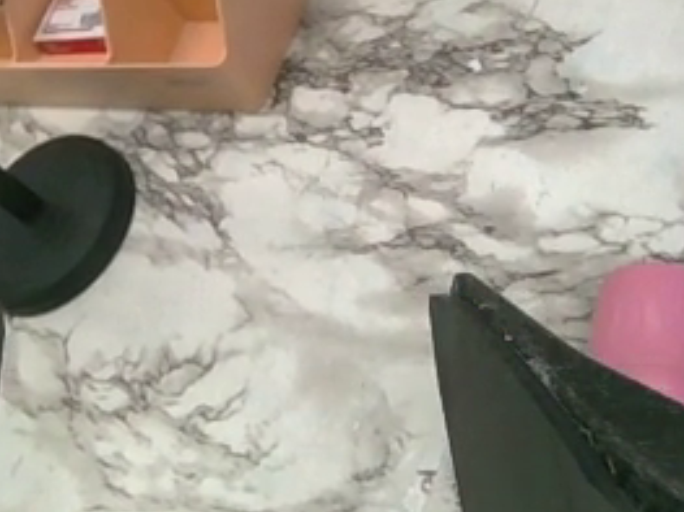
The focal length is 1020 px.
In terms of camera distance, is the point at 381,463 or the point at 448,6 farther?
the point at 448,6

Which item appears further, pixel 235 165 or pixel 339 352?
pixel 235 165

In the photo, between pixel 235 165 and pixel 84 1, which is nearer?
pixel 235 165

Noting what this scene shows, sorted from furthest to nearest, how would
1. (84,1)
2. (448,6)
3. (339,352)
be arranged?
(84,1) > (448,6) > (339,352)

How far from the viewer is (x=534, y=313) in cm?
41.5

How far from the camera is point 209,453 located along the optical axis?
0.452 meters

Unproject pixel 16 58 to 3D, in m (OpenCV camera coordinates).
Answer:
(-0.194, -0.118, 0.588)

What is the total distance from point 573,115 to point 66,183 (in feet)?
0.901

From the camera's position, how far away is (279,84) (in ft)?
1.769

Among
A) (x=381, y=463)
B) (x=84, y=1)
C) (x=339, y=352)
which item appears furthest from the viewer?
(x=84, y=1)

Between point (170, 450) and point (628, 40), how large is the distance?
0.896ft

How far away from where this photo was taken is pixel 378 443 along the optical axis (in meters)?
0.418

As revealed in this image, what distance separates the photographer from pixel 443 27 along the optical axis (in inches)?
19.92

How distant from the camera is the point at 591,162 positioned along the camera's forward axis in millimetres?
434

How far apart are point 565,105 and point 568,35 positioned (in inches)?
1.56

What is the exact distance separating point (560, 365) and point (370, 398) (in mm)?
324

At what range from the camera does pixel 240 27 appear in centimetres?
51.1

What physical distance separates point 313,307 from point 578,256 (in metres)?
0.119

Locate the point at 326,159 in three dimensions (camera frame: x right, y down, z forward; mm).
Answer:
(-8, -48, 499)

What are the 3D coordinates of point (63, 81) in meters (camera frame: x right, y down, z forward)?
(-0.164, -0.102, 0.582)

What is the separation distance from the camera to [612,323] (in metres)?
0.354

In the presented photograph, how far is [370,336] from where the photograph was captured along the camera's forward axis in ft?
1.452
